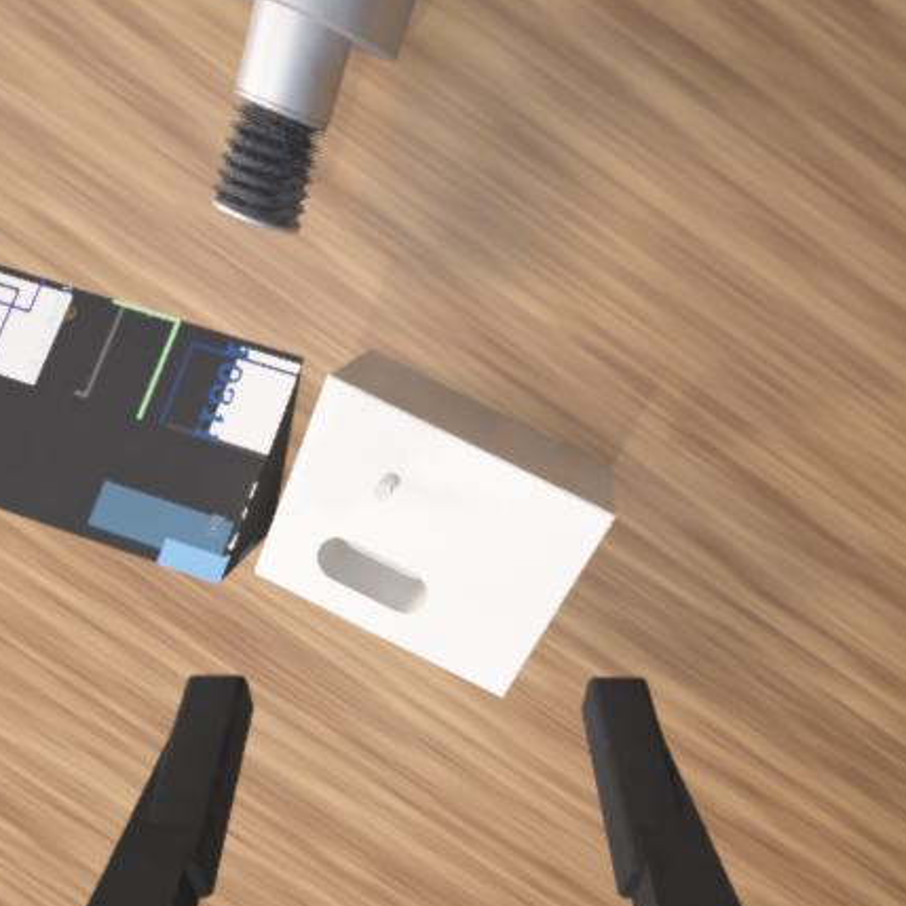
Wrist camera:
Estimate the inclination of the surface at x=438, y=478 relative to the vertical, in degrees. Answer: 90
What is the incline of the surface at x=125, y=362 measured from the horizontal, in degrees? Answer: 33
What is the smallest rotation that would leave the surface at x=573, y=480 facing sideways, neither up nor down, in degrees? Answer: 0
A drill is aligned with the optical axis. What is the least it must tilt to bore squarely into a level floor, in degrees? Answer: 21
